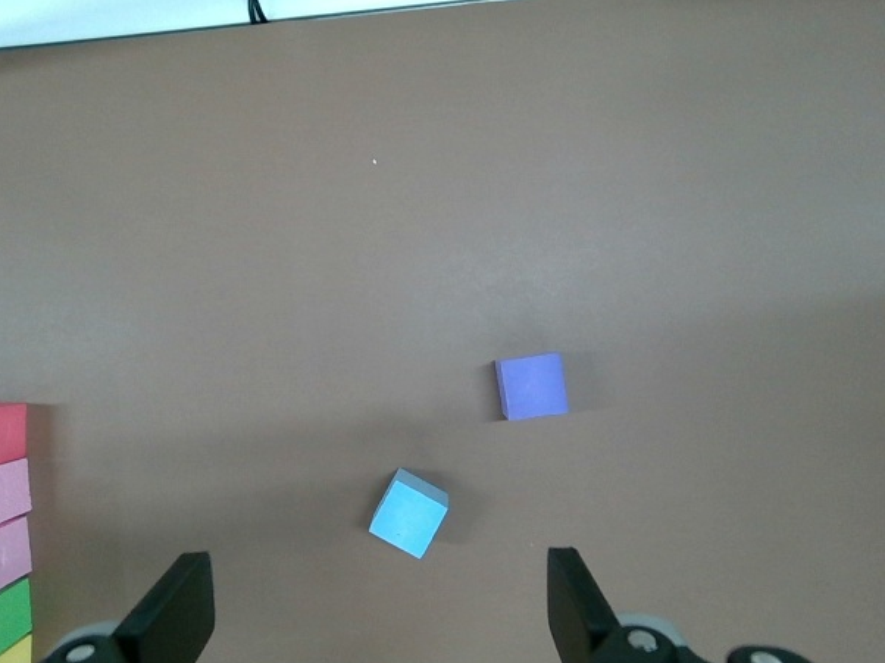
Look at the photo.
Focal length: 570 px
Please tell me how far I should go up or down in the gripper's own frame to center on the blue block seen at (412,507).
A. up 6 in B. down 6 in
B.
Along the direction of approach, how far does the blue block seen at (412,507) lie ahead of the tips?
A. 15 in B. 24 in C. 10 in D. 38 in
A.
